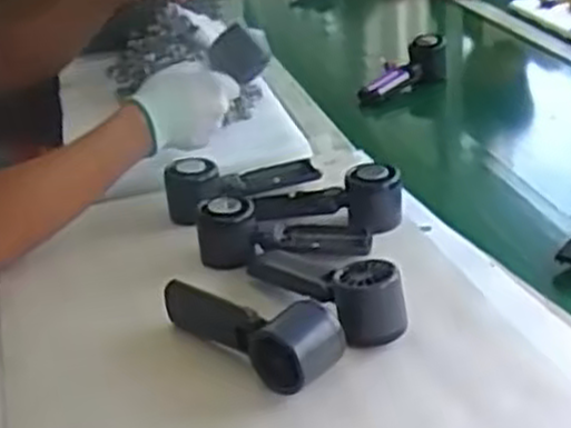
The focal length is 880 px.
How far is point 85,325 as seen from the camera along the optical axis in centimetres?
80.6

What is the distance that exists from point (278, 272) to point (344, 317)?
0.095 metres

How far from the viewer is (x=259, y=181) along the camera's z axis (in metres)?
0.966

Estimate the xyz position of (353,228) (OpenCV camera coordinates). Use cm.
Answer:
(6.7, 1.4, 86.6)

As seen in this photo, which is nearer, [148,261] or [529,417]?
[529,417]

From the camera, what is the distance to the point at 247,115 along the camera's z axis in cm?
113.9

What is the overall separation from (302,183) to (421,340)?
0.293 m

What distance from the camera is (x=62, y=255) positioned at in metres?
0.893

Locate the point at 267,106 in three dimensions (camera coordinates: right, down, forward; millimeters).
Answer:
(-23, -144, 1186)

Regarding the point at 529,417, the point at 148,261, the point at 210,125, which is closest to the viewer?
the point at 529,417

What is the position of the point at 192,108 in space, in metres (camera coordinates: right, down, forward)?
(-0.100, -0.114, 0.964)

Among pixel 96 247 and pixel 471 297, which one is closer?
pixel 471 297

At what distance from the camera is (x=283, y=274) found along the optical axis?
78.0 centimetres

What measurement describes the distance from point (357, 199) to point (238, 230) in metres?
0.125

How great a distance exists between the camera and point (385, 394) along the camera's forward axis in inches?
25.38

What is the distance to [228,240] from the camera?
0.838 meters

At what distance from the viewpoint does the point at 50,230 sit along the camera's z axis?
921 mm

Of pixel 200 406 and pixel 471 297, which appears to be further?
pixel 471 297

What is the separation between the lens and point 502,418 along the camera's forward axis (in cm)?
60.7

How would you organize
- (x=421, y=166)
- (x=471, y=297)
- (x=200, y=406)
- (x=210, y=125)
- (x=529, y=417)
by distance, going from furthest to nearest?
(x=421, y=166)
(x=210, y=125)
(x=471, y=297)
(x=200, y=406)
(x=529, y=417)

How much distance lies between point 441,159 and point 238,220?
2.363ft

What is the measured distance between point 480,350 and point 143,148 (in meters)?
0.436

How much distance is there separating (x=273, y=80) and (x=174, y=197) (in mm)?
369
